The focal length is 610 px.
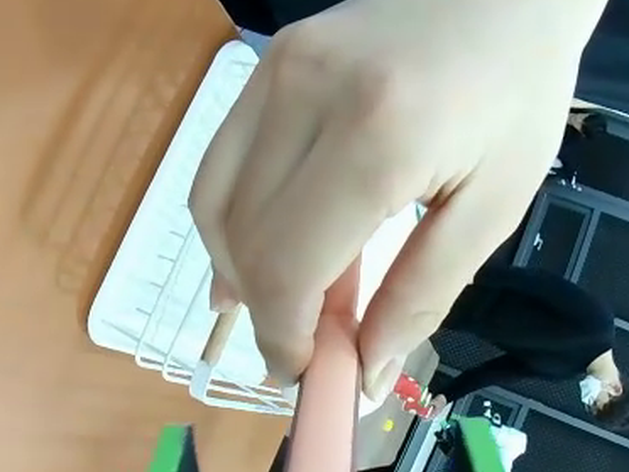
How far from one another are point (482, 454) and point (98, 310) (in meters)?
0.446

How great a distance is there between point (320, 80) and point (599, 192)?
4921mm

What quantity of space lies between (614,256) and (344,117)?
4795 mm

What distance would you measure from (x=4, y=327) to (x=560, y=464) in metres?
4.551

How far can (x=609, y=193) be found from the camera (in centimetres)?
450.0

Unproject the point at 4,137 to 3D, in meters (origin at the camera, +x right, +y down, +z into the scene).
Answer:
(-0.212, -0.070, 0.381)

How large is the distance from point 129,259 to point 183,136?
0.405ft

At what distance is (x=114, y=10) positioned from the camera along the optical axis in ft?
1.412

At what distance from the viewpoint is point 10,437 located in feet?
1.512

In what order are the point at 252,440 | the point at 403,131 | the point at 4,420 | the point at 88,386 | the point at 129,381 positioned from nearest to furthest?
the point at 403,131 → the point at 4,420 → the point at 88,386 → the point at 129,381 → the point at 252,440

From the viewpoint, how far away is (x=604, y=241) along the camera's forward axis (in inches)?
174.43

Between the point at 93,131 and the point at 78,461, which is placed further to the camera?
the point at 78,461

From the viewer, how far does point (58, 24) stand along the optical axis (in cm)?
38.8

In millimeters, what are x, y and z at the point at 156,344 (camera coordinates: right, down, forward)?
(-161, 108, 601)

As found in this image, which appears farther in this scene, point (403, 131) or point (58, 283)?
point (58, 283)

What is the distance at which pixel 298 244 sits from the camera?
0.188 m

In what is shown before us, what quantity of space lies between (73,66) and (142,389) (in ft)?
1.177

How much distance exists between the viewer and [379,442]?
2302 mm

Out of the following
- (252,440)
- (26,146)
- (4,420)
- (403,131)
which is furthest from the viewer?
(252,440)

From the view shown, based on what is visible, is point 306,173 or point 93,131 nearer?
point 306,173

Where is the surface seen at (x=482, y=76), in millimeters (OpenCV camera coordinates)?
(52, -50, 183)

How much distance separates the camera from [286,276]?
0.630 feet

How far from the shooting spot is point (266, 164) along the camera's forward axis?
0.193 m
